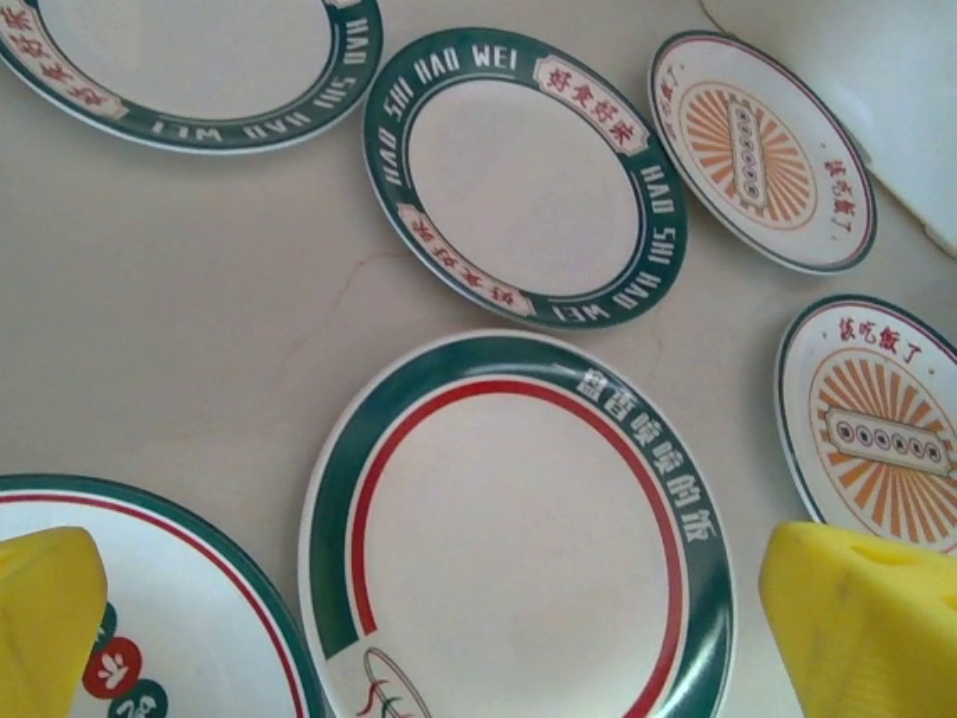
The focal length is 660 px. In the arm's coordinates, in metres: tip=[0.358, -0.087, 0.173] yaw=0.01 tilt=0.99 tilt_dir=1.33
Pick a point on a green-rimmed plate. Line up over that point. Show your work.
Green-rimmed plate: pixel (522, 175)
Spot straight below the gripper: (279, 619)
Error right in the image ≈ 0.108 m
Error up in the image ≈ 0.214 m
Image right, in the arm's axes = (cos(yaw), sin(yaw)) = (cos(0.01), sin(0.01)) = (1.000, 0.010)
Image up, in the arm's axes = (-sin(yaw), cos(yaw)) = (-0.010, 1.000)
Move = error right × image right + error up × image up = 0.108 × (1.000, 0.010) + 0.214 × (-0.010, 1.000) = (0.106, 0.215) m
New position = tip + move = (0.358, -0.087) + (0.106, 0.215) = (0.464, 0.128) m
Length of the move = √(0.106² + 0.215²) = 0.240 m
Lined up before moving (within 0.02 m)? 0.240 ≥ 0.02, so no
